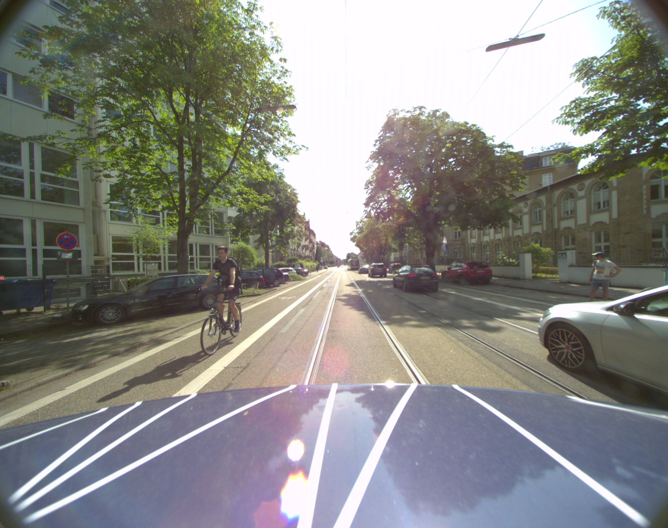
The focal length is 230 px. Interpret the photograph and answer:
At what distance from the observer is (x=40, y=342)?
6.28 m

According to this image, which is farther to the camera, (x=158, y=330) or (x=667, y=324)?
(x=158, y=330)

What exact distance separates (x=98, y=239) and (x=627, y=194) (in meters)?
36.2

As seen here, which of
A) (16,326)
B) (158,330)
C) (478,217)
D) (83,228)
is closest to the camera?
(158,330)

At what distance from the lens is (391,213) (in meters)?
25.9

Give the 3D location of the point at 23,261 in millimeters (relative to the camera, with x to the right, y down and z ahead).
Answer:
(-14588, -264, 10987)

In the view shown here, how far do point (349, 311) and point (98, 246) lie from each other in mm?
19480

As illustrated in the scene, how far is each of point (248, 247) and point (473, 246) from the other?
1222 inches

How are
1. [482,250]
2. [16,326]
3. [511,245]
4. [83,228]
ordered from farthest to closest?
[482,250] > [511,245] > [83,228] > [16,326]

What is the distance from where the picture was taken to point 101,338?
20.5ft

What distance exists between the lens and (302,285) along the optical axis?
66.4 ft

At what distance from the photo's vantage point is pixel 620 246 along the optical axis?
52.2 ft

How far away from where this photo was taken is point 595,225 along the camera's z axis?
17.5 meters

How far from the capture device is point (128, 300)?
24.8 ft

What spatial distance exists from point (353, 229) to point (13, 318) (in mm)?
65220

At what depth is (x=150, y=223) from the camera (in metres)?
19.1

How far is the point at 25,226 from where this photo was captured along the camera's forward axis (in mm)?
12394

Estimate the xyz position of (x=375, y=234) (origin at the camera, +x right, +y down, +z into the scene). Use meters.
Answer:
(8.69, -6.92, 50.61)

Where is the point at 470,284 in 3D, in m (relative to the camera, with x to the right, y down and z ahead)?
(9.93, 1.30, 17.22)

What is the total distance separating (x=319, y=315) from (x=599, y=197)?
76.8ft

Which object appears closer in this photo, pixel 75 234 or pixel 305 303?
pixel 305 303

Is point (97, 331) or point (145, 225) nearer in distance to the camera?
point (97, 331)

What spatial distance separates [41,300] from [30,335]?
3571 mm
